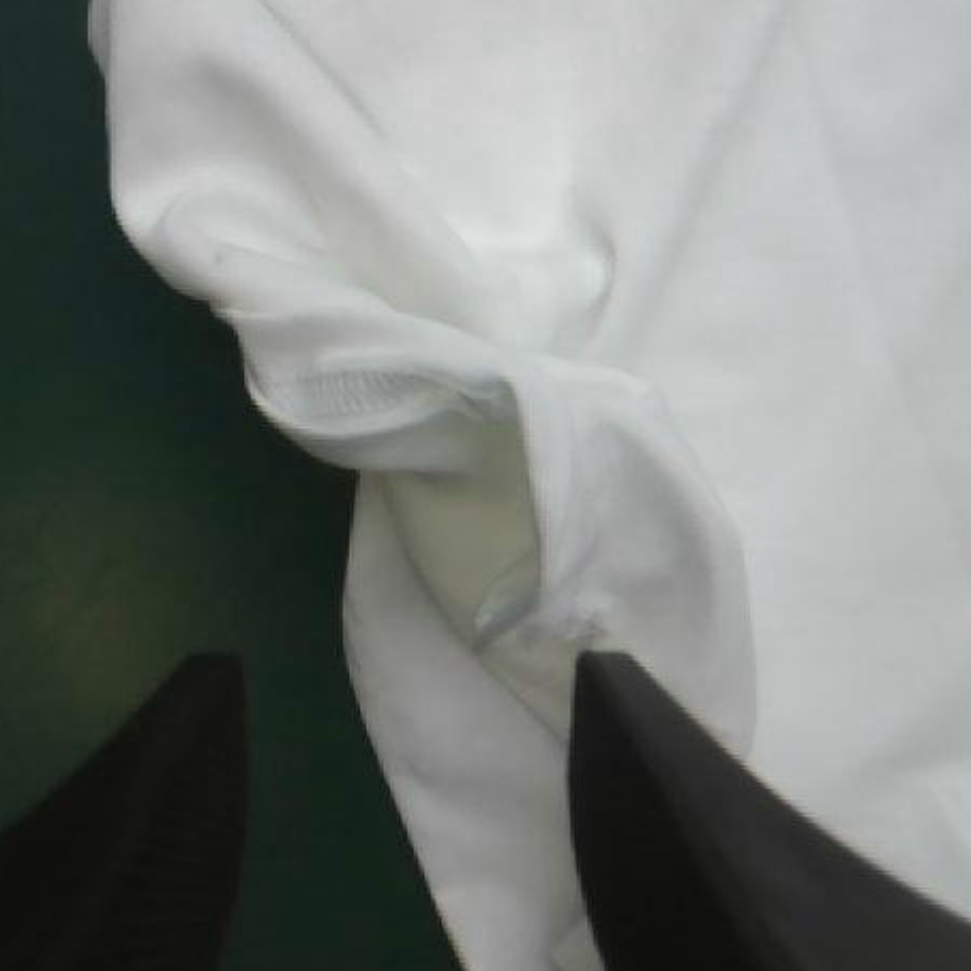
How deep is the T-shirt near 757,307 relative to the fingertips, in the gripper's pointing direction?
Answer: 9.1cm.
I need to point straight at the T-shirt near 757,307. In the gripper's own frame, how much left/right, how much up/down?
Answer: 6.4cm right, 2.7cm up.
